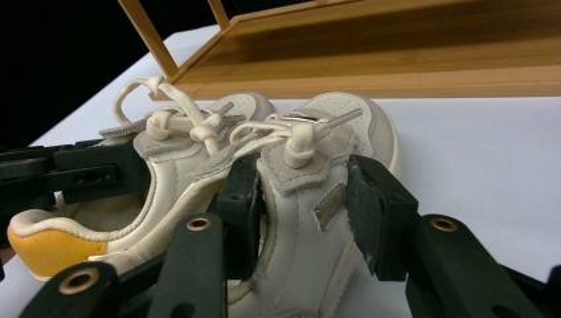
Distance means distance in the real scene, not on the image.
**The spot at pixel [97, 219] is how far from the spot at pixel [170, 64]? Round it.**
29 cm or so.

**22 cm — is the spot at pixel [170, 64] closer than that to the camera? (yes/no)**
No.

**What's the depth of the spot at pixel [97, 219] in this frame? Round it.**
13 cm.

